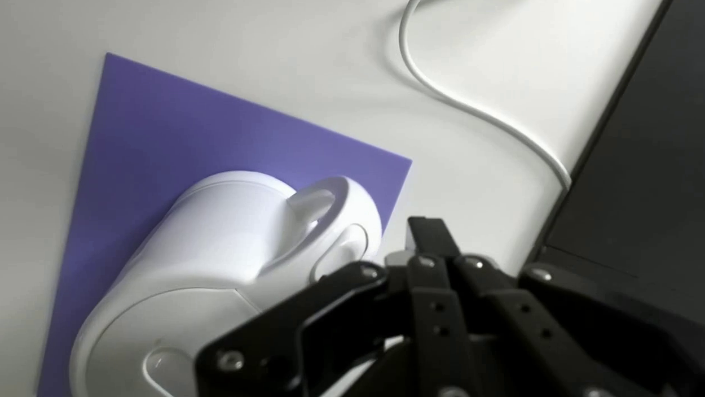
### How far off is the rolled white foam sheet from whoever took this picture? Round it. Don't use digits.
Not visible.

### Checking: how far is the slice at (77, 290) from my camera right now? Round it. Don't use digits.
Not in frame.

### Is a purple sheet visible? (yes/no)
Yes.

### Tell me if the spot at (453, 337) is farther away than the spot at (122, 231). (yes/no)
No.

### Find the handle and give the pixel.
(362, 205)

